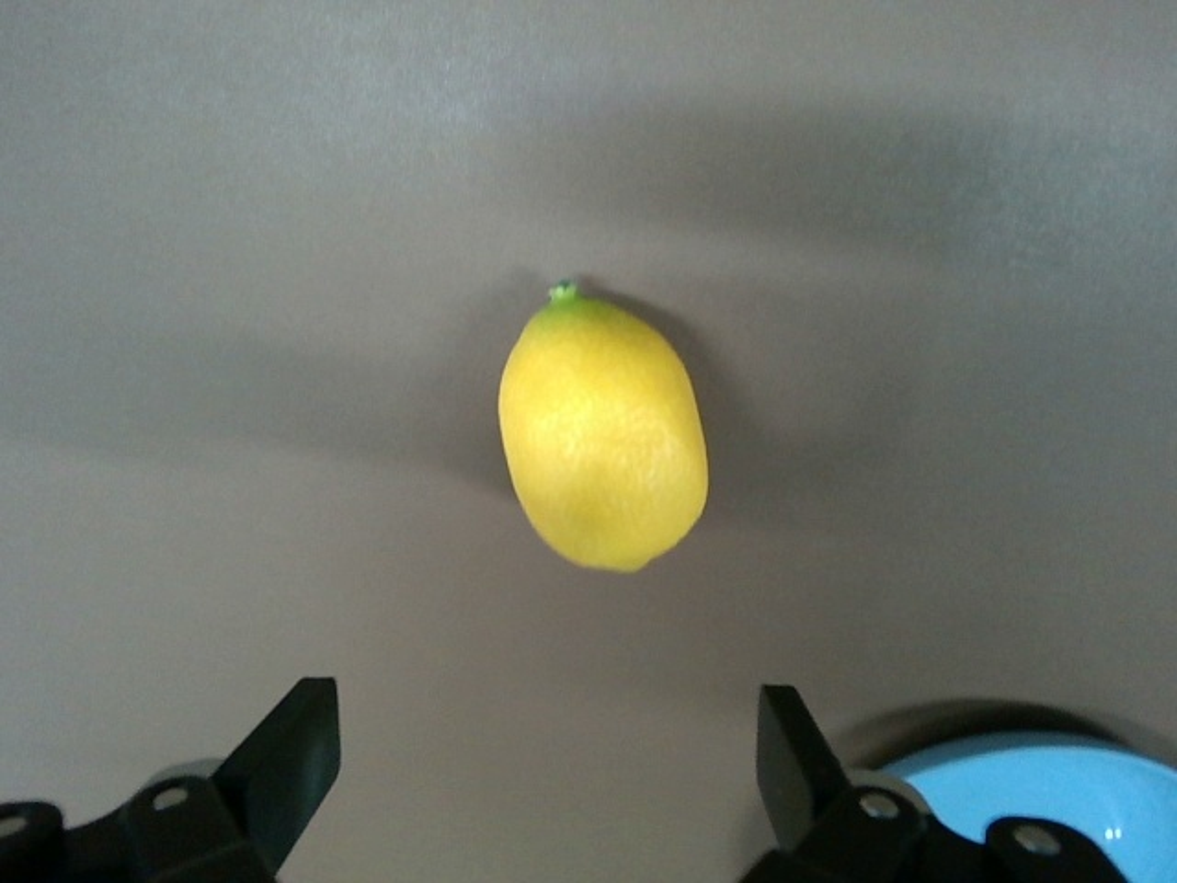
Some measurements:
the lemon grip opening	6 cm
the lemon longest visible dimension	9 cm
